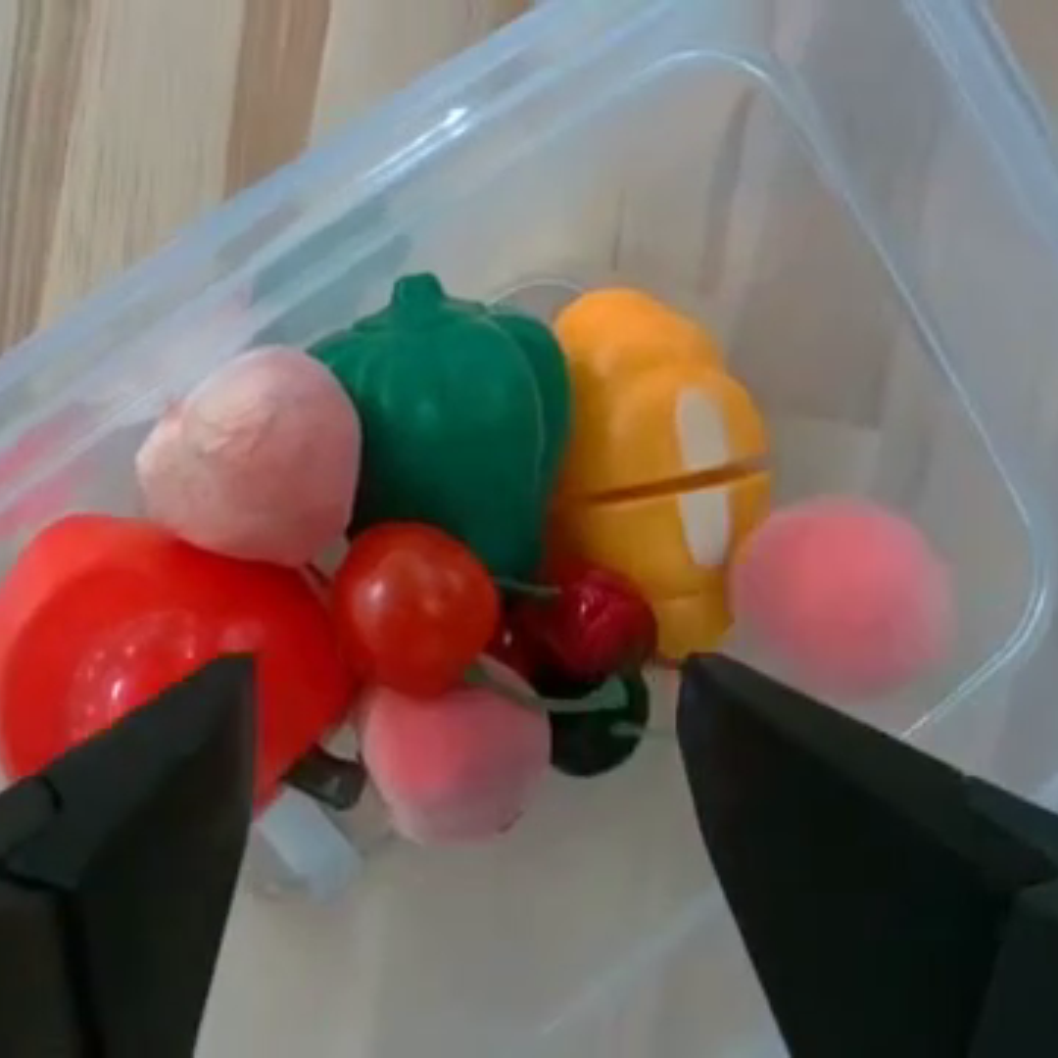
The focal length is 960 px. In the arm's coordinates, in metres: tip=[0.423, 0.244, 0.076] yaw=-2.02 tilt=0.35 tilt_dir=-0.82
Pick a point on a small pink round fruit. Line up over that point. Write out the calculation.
Small pink round fruit: pixel (456, 747)
Where the gripper would land: (443, 664)
Error right in the image ≈ 0.003 m
Error up in the image ≈ -0.014 m
Image right, in the arm's axes = (cos(yaw), sin(yaw)) = (cos(-2.02), sin(-2.02)) = (-0.434, -0.901)
Image up, in the arm's axes = (-sin(yaw), cos(yaw)) = (0.901, -0.434)
Move = error right × image right + error up × image up = 0.003 × (-0.434, -0.901) + (-0.014) × (0.901, -0.434) = (-0.014, 0.003) m
New position = tip + move = (0.423, 0.244) + (-0.014, 0.003) = (0.409, 0.247) m
Distance to move = √((-0.014)² + 0.003²) = 0.014 m
Already lined up (within 0.02 m)? 0.014 < 0.02, so yes
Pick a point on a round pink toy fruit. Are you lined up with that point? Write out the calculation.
Round pink toy fruit: pixel (248, 459)
Where the gripper would land: (443, 664)
Error right in the image ≈ -0.028 m
Error up in the image ≈ 0.030 m
Image right, in the arm's axes = (cos(yaw), sin(yaw)) = (cos(-2.02), sin(-2.02)) = (-0.434, -0.901)
Image up, in the arm's axes = (-sin(yaw), cos(yaw)) = (0.901, -0.434)
Move = error right × image right + error up × image up = -0.028 × (-0.434, -0.901) + 0.030 × (0.901, -0.434) = (0.039, 0.012) m
New position = tip + move = (0.423, 0.244) + (0.039, 0.012) = (0.462, 0.256) m
Distance to move = √(0.039² + 0.012²) = 0.041 m
Lined up (within 0.02 m)? 0.041 ≥ 0.02, so no
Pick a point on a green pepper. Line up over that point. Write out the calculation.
Green pepper: pixel (448, 368)
Where the gripper would land: (443, 664)
Error right in the image ≈ 0.003 m
Error up in the image ≈ 0.045 m
Image right, in the arm's axes = (cos(yaw), sin(yaw)) = (cos(-2.02), sin(-2.02)) = (-0.434, -0.901)
Image up, in the arm's axes = (-sin(yaw), cos(yaw)) = (0.901, -0.434)
Move = error right × image right + error up × image up = 0.003 × (-0.434, -0.901) + 0.045 × (0.901, -0.434) = (0.039, -0.022) m
New position = tip + move = (0.423, 0.244) + (0.039, -0.022) = (0.462, 0.222) m
Distance to move = √(0.039² + (-0.022)²) = 0.045 m
Already lined up (within 0.02 m)? 0.045 ≥ 0.02, so no
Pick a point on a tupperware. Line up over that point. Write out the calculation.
Tupperware: pixel (783, 160)
Where the gripper would land: (443, 664)
Error right in the image ≈ 0.082 m
Error up in the image ≈ 0.096 m
Image right, in the arm's axes = (cos(yaw), sin(yaw)) = (cos(-2.02), sin(-2.02)) = (-0.434, -0.901)
Image up, in the arm's axes = (-sin(yaw), cos(yaw)) = (0.901, -0.434)
Move = error right × image right + error up × image up = 0.082 × (-0.434, -0.901) + 0.096 × (0.901, -0.434) = (0.051, -0.116) m
New position = tip + move = (0.423, 0.244) + (0.051, -0.116) = (0.474, 0.128) m
Distance to move = √(0.051² + (-0.116)²) = 0.127 m
Already lined up (within 0.02 m)? 0.127 ≥ 0.02, so no
